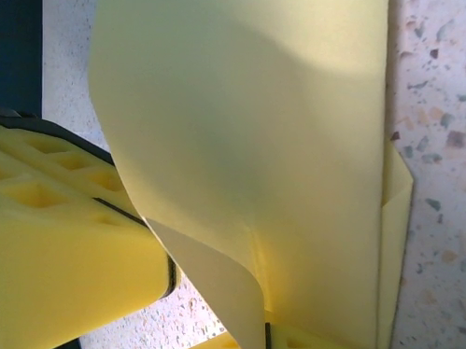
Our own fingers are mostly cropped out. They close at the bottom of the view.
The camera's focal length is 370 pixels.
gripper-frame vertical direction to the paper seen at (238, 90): up
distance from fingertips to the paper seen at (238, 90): 7 centimeters
